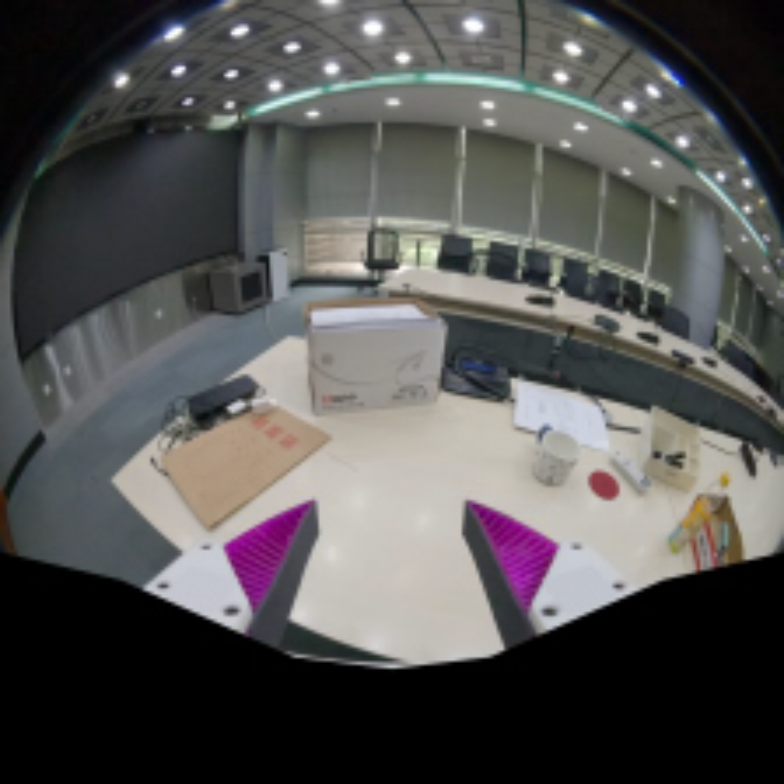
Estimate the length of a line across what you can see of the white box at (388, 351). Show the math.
Physical size ~ 30.5 cm
Edges: (310, 360), (442, 346)
Size in the image = sqrt((442 - 310)**2 + (360 - 346)**2) = 133 px
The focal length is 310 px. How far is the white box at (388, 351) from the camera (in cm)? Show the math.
Depth = focal length * physical size / size in the image = 310 * 30.5 / 133 = 71.1 cm
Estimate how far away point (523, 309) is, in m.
1.742
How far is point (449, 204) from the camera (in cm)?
439.5
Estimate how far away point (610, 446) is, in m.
0.661
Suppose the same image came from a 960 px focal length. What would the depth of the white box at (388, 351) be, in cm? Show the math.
Depth = focal length * physical size / size in the image = 960 * 30.5 / 133 = 220.2 cm
